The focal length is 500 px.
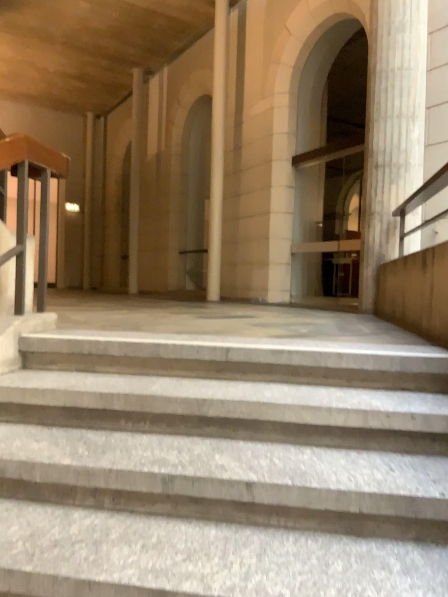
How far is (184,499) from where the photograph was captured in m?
1.55

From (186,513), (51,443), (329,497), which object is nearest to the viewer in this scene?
(329,497)

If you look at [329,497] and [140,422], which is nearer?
[329,497]

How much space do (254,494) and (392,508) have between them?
1.28ft

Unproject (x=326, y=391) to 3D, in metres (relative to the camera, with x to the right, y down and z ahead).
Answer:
(0.40, 0.39, 1.95)

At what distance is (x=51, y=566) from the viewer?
4.22ft

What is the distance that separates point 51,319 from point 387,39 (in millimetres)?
3884

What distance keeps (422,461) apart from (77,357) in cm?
148

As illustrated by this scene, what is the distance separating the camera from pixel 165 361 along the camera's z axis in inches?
86.4

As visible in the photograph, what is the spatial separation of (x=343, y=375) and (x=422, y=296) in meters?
1.01

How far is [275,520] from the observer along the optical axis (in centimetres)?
150

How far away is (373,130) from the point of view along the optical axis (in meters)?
4.54

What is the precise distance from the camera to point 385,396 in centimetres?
189

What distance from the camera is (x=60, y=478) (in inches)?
63.8

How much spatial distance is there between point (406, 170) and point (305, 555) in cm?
394

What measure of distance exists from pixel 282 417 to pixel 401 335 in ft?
3.90

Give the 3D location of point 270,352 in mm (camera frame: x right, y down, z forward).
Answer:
(201, 254, 2105)

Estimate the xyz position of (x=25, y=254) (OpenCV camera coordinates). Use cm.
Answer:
(-97, -19, 245)

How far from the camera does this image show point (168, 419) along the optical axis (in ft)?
6.44

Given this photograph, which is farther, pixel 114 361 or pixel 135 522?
pixel 114 361

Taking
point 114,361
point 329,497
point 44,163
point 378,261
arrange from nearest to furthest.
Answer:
point 329,497 < point 114,361 < point 44,163 < point 378,261

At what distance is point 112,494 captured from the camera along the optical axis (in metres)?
1.60

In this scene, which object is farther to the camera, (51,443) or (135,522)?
(51,443)
